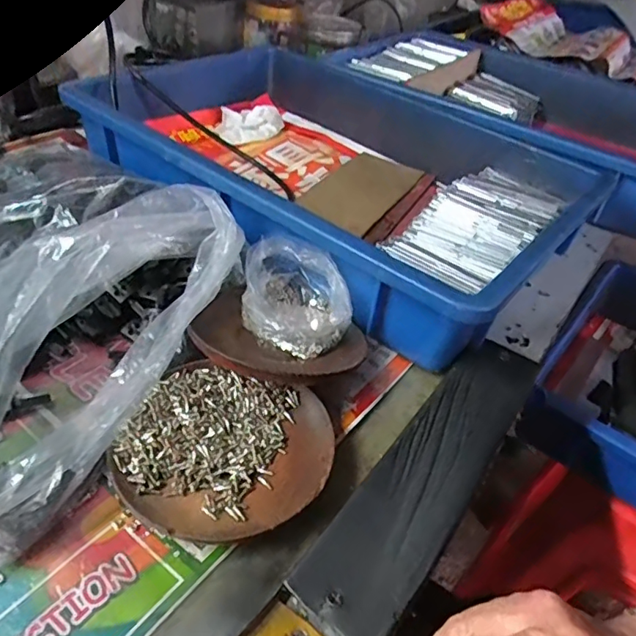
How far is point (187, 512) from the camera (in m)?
0.276
